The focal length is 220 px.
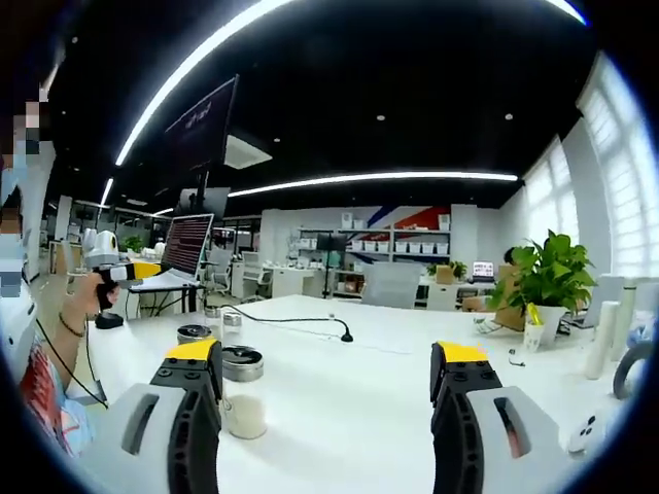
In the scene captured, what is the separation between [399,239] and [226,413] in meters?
5.273

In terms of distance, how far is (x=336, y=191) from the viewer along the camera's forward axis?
508.6 centimetres

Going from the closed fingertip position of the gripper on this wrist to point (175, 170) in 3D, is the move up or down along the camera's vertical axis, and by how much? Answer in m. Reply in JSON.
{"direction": "up", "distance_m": 0.360}

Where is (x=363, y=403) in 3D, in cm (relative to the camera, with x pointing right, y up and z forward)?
(6.0, -26.0, 28.3)

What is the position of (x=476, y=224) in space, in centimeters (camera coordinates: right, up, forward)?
(356.1, 50.9, 429.5)

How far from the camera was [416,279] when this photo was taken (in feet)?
4.793

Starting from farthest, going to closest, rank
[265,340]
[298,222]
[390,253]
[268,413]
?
[298,222], [390,253], [265,340], [268,413]

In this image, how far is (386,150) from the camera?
3.165 metres

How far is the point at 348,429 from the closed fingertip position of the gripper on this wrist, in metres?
0.217

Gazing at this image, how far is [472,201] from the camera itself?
14.814 feet

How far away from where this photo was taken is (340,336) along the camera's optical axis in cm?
63.2

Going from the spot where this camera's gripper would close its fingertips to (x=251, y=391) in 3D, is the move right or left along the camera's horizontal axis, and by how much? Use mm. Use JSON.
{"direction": "left", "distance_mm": 93}

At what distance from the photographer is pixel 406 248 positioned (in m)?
4.961

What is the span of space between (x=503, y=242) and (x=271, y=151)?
5253 mm

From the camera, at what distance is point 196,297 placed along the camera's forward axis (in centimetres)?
77.0

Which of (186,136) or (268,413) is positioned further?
(186,136)

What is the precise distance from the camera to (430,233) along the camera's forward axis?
187.90 inches

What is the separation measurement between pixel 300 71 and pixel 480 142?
2.687 metres

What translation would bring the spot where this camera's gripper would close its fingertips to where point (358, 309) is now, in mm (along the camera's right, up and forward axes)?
(144, -262, 919)

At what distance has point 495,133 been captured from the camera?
203.9cm

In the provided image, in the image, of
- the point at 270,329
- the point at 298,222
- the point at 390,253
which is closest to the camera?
the point at 270,329

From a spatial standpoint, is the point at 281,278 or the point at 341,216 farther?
the point at 341,216

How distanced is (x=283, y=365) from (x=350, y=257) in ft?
16.994

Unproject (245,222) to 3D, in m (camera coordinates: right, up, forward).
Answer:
(-2.177, 0.617, 5.432)

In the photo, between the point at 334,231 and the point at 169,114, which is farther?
the point at 334,231

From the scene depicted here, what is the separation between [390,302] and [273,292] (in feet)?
8.580

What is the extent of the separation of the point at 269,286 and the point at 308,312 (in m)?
3.274
